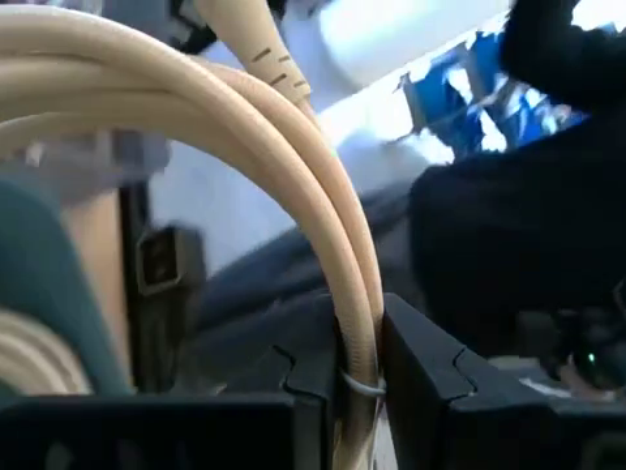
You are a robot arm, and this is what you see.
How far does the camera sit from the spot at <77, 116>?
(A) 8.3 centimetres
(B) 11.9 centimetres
(A) 8.3 centimetres
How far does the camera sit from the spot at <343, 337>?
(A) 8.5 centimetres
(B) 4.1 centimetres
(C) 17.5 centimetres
(A) 8.5 centimetres
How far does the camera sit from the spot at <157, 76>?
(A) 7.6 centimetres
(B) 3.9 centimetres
(A) 7.6 centimetres
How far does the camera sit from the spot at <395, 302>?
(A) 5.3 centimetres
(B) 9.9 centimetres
(B) 9.9 centimetres
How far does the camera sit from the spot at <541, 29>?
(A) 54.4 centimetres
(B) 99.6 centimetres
(A) 54.4 centimetres
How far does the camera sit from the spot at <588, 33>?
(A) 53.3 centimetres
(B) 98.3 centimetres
(A) 53.3 centimetres
